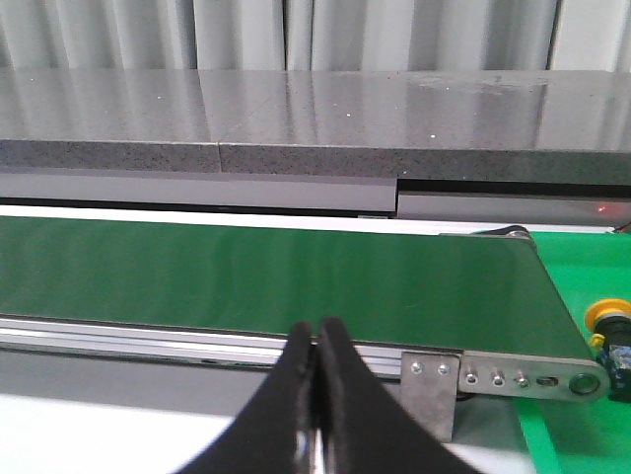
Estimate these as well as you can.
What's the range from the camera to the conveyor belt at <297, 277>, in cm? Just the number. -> 36.4
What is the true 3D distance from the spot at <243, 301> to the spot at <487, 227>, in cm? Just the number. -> 36.6
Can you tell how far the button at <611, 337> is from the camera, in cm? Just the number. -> 35.6
